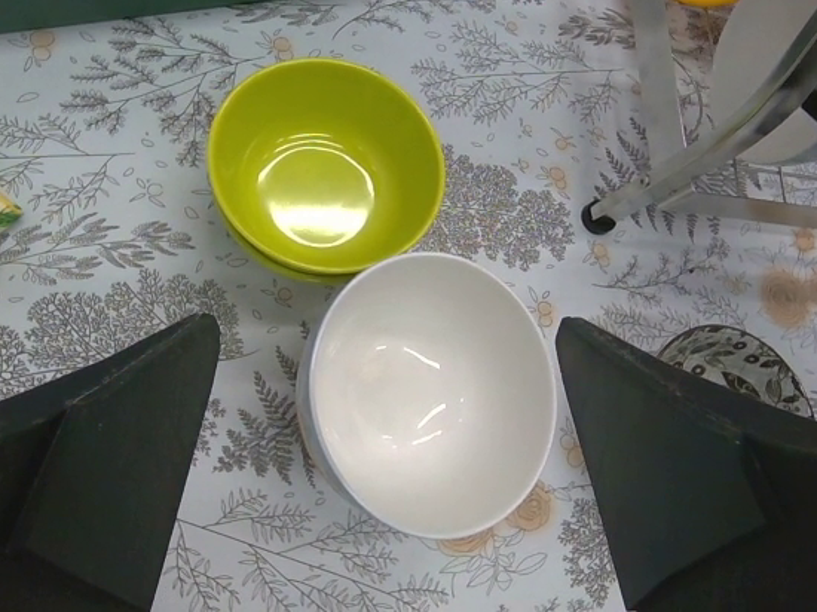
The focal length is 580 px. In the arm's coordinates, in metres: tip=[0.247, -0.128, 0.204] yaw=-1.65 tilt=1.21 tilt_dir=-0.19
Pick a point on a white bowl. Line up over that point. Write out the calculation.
White bowl: at (428, 375)
Where the gripper would land: (294, 394)
Offset right in the picture ≈ 0.059 m
Offset up in the picture ≈ 0.007 m
Picture right, in the arm's axes = (cos(yaw), sin(yaw)) = (cos(-1.65), sin(-1.65)) = (-0.079, -0.997)
Picture up, in the arm's axes = (-sin(yaw), cos(yaw)) = (0.997, -0.079)
Move = offset right × picture right + offset up × picture up = 0.059 × (-0.079, -0.997) + 0.007 × (0.997, -0.079) = (0.002, -0.059) m
Target = tip + move = (0.247, -0.128) + (0.002, -0.059) = (0.249, -0.187) m
Length of the move = √(0.002² + (-0.059)²) = 0.059 m
Lined up to begin with (within 0.02 m)? 0.059 ≥ 0.02, so no
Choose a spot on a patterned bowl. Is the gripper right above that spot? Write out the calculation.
Patterned bowl: at (725, 355)
Where the gripper would land: (294, 394)
Offset right in the picture ≈ 0.252 m
Offset up in the picture ≈ 0.026 m
Picture right, in the arm's axes = (cos(yaw), sin(yaw)) = (cos(-1.65), sin(-1.65)) = (-0.079, -0.997)
Picture up, in the arm's axes = (-sin(yaw), cos(yaw)) = (0.997, -0.079)
Move = offset right × picture right + offset up × picture up = 0.252 × (-0.079, -0.997) + 0.026 × (0.997, -0.079) = (0.006, -0.253) m
Target = tip + move = (0.247, -0.128) + (0.006, -0.253) = (0.253, -0.381) m
Length of the move = √(0.006² + (-0.253)²) = 0.253 m
Lined up (within 0.02 m)? 0.253 ≥ 0.02, so no
